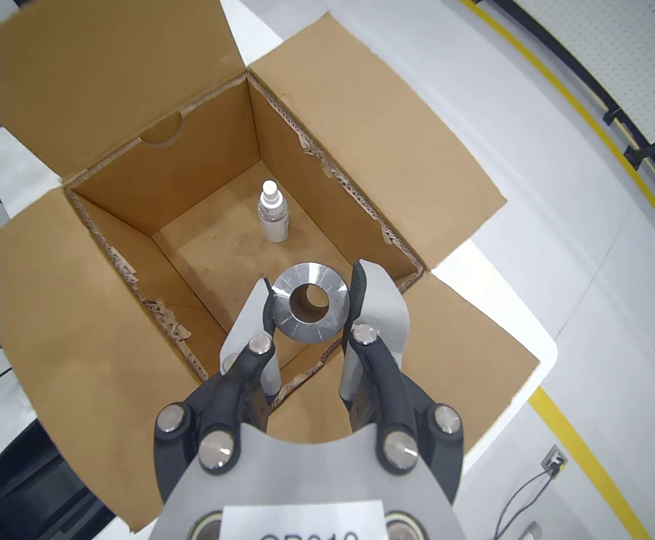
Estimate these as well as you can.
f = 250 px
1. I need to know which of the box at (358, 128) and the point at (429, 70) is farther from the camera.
point at (429, 70)
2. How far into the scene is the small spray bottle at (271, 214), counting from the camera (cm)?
30.5
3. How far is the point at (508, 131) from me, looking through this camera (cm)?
129.6
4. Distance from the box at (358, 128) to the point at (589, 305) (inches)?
64.2
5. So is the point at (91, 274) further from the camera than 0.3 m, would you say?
no
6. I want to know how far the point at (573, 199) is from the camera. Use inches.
50.1
